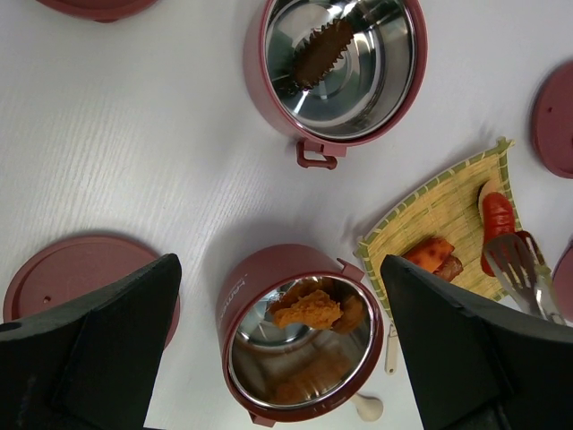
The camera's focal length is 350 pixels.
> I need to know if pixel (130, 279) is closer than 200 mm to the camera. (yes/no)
Yes
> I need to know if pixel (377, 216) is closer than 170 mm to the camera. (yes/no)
No
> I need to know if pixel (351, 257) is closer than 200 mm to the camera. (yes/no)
No
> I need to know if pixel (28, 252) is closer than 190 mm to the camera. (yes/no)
No
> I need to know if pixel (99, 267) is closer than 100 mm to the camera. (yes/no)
No
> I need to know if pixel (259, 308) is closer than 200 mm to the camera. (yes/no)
No
